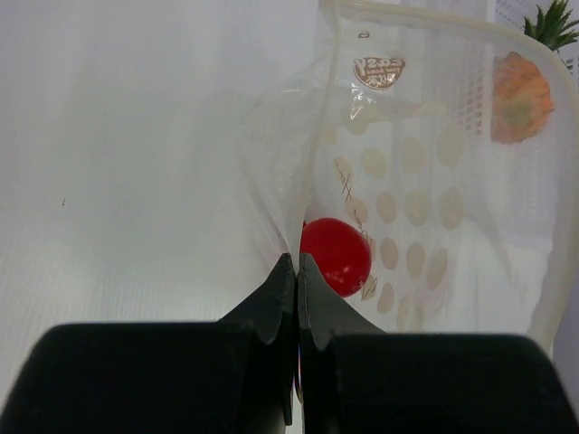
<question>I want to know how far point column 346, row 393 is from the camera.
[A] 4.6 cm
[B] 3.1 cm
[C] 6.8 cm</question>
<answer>[B]</answer>
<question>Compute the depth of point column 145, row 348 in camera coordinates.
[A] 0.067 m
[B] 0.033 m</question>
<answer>[B]</answer>
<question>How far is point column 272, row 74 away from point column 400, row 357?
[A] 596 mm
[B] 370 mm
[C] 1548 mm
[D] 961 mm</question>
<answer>[B]</answer>
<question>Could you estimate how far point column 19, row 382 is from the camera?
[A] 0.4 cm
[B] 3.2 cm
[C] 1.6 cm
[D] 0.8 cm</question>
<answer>[B]</answer>
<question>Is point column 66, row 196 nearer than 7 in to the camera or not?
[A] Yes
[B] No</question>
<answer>[B]</answer>
